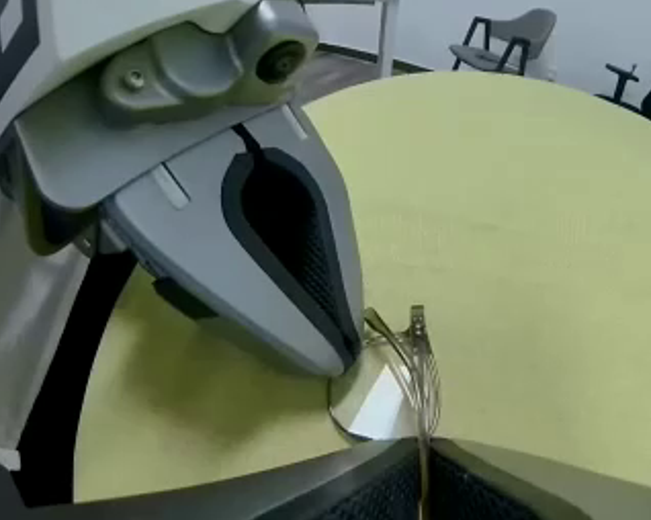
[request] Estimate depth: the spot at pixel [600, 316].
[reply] about 0.142 metres
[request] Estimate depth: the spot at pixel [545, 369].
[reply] about 0.129 metres
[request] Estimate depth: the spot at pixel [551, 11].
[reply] about 1.145 metres
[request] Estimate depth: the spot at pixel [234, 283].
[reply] about 0.097 metres
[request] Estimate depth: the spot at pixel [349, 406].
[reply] about 0.136 metres
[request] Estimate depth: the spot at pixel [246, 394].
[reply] about 0.147 metres
